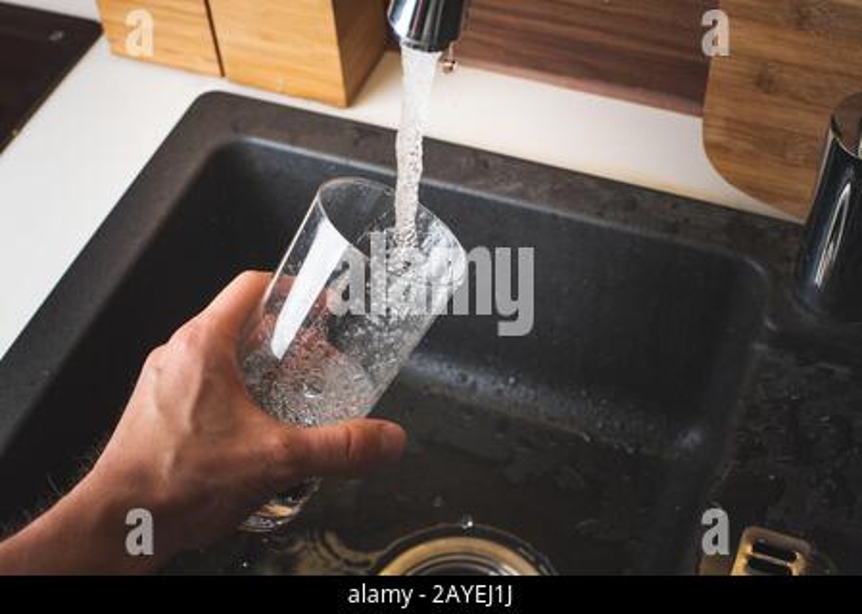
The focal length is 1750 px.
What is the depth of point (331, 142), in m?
0.90
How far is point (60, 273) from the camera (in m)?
0.85
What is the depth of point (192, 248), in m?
0.90
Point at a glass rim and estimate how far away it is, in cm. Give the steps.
Pixel: (392, 204)
Opposite edges: (325, 181), (467, 269)
Size in the image = √((467 - 325)² + (269 - 181)²) = 167 px
Physical size ≈ 7.5 cm
Distance from the camera = focal length · physical size / size in the image = 1750 · 7.5 / 167 = 78.6 cm
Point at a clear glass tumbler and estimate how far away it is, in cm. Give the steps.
Pixel: (344, 313)
Opposite edges: (244, 528), (394, 198)
Size in the image = √((394 - 244)² + (528 - 198)²) = 362 px
Physical size ≈ 15.6 cm
Distance from the camera = focal length · physical size / size in the image = 1750 · 15.6 / 362 = 75.4 cm
